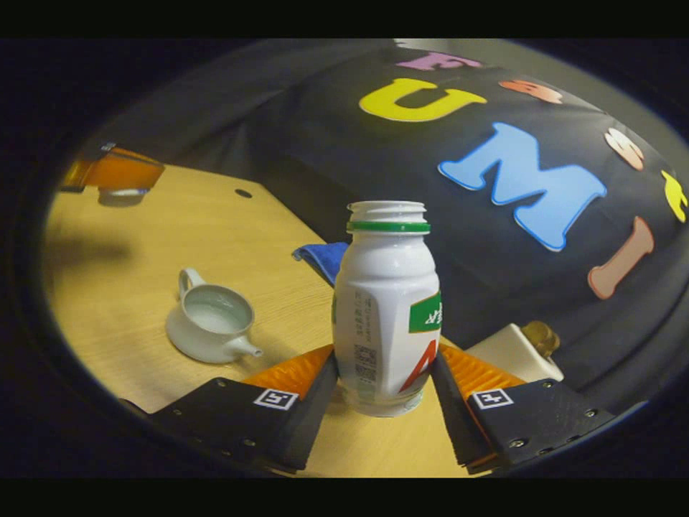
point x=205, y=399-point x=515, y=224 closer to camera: Point x=205, y=399.
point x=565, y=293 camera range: 0.344 m.
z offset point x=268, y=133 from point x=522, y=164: 0.272 m.
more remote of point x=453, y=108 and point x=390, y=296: Point x=453, y=108.
